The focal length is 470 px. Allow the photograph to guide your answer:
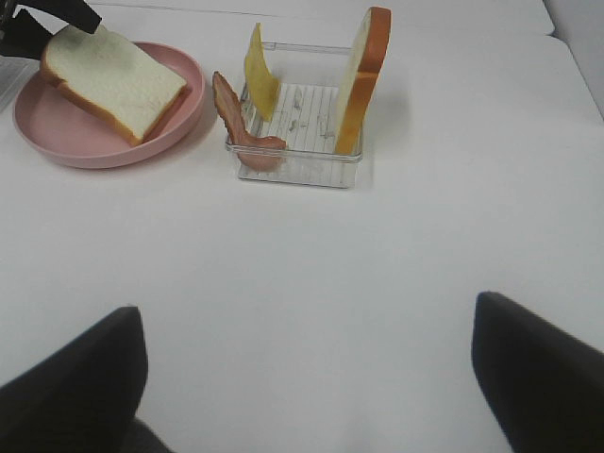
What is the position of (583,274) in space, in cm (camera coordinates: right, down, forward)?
(24.4, 5.6, 41.4)

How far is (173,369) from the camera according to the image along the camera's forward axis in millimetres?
356

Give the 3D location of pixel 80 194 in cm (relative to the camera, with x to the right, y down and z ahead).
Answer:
(-21.9, -1.4, 47.0)

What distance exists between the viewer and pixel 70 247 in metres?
0.429

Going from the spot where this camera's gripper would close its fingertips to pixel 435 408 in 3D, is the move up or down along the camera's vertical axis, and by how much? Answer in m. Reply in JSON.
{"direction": "down", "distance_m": 0.110}

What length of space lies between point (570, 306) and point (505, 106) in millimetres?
267

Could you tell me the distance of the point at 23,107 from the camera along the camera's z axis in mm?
518

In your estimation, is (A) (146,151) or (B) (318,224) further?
(A) (146,151)

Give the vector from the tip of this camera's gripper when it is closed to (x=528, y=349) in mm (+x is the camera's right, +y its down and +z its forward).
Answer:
(45, -3, -26)

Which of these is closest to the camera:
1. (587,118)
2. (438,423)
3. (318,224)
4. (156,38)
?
(438,423)

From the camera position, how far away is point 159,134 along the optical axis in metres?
0.518

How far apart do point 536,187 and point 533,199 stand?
0.060 ft

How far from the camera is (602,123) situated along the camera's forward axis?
547 millimetres

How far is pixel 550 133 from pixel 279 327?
0.380 m

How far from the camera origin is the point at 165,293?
39.8cm

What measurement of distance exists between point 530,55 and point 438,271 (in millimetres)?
389

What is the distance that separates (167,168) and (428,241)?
274 millimetres

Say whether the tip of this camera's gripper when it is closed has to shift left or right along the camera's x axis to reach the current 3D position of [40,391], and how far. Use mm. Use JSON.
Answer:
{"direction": "left", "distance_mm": 44}

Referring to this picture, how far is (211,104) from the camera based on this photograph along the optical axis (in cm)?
56.5

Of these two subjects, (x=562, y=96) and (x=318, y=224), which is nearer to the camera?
(x=318, y=224)

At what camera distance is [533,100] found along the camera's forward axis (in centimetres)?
57.3

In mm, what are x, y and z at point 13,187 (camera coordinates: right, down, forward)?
(-288, -22, 476)

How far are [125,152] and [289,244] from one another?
189 millimetres

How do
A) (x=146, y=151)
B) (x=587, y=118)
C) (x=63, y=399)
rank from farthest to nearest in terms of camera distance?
(x=587, y=118) > (x=146, y=151) > (x=63, y=399)

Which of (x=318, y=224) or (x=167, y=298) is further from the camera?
(x=318, y=224)

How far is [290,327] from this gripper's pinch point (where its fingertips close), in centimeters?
26.6

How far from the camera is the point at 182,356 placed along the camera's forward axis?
0.363 meters
